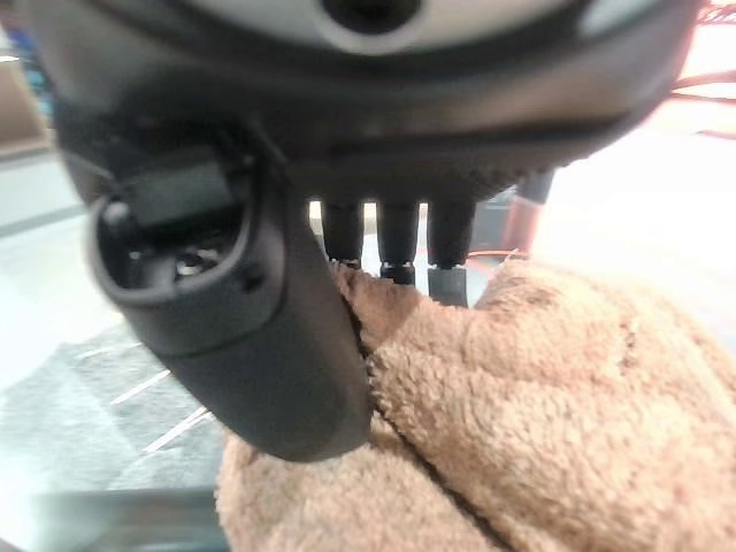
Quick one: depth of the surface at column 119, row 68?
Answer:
About 4.4 cm.
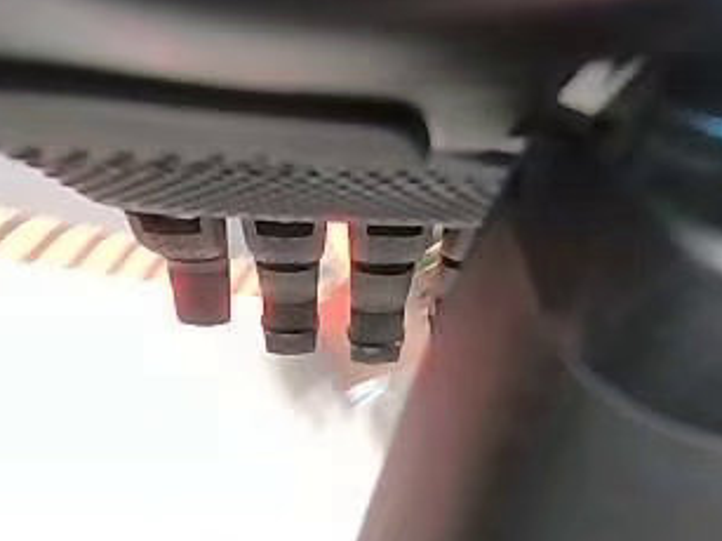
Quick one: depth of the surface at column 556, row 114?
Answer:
About 6.0 cm.
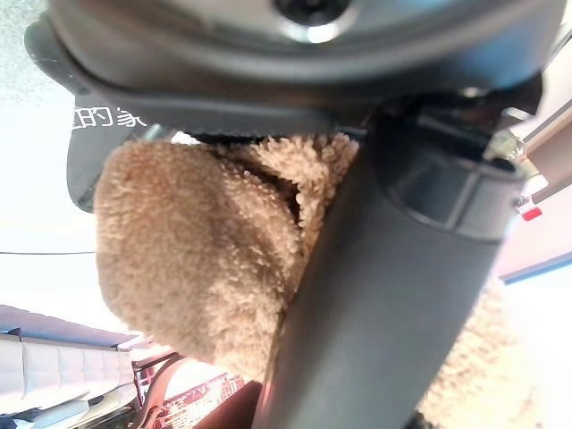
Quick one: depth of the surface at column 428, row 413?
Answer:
About 7.4 cm.
